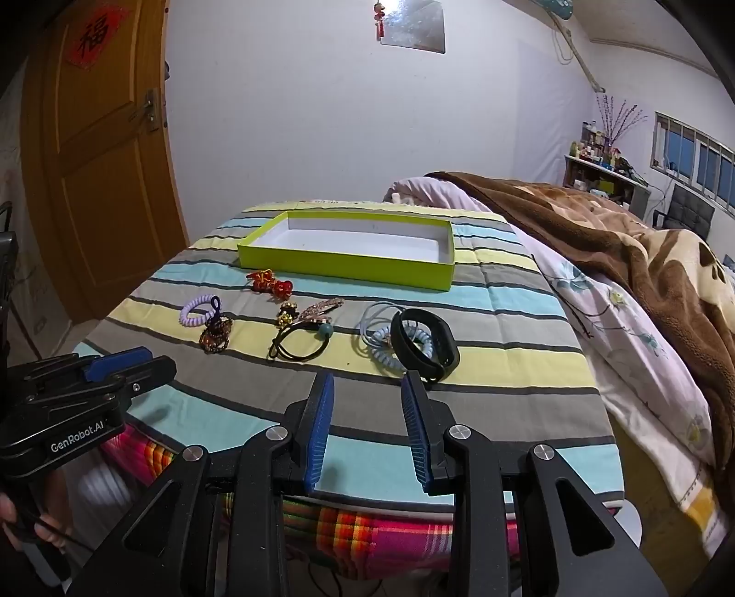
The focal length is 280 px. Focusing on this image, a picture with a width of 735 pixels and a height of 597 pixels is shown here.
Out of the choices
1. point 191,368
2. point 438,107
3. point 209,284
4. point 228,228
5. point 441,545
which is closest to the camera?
point 441,545

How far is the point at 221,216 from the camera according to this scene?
132.4cm

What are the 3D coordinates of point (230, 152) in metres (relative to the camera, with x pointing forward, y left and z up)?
(1.143, 0.672, 0.784)

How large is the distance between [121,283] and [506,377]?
156.1cm

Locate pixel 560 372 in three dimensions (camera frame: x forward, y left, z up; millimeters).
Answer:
(206, -176, -58)

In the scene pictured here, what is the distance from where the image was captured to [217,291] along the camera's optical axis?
0.320 meters

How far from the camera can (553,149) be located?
5.280ft

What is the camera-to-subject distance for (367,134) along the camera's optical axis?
4.230 feet

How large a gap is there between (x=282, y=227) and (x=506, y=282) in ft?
1.186

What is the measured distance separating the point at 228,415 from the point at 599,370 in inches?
19.96

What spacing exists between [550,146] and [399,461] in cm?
243.9

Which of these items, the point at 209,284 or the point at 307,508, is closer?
the point at 307,508

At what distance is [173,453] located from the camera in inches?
5.83

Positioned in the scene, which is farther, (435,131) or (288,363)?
(435,131)

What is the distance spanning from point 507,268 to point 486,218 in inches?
8.59

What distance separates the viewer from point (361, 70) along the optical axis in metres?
1.060

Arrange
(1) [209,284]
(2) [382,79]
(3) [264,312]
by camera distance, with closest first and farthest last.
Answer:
1. (3) [264,312]
2. (1) [209,284]
3. (2) [382,79]

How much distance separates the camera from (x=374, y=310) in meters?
0.286

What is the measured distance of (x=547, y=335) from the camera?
24.7 cm

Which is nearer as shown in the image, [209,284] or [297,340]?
[297,340]

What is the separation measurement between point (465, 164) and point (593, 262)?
53.08 inches

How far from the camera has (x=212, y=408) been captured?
186 mm

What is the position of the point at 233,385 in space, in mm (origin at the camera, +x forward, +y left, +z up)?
(206, 107, -62)
